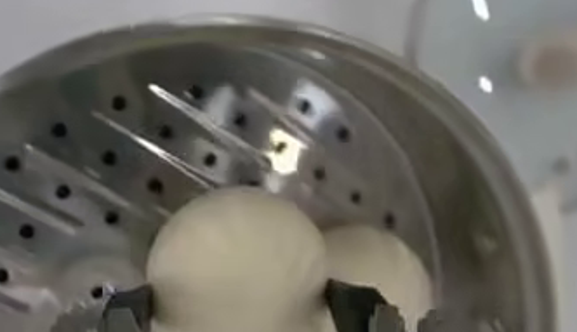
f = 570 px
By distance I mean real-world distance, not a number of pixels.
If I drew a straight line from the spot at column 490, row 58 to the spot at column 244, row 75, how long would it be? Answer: 0.299 metres
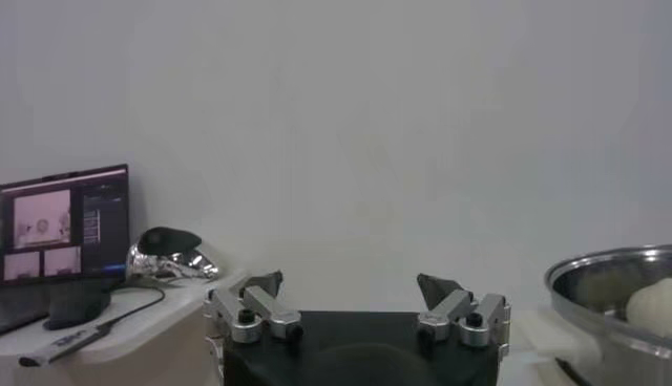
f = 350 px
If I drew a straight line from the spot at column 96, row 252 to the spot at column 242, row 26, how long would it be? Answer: 0.576 metres
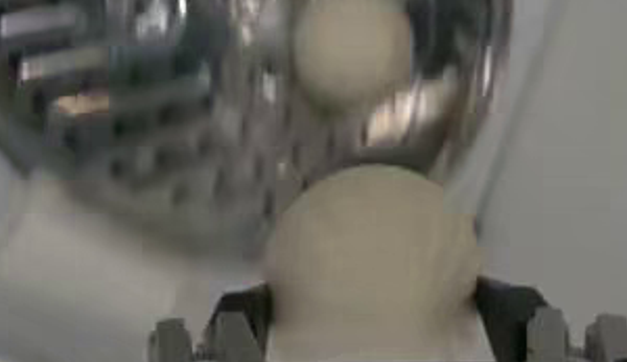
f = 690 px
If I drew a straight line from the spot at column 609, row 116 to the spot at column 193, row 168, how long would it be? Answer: 0.387 metres
